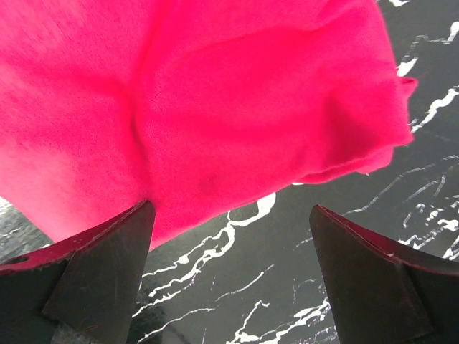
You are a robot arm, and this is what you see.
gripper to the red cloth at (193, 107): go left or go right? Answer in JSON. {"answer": "left"}
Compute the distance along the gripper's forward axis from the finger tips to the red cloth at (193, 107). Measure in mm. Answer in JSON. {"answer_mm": 26}
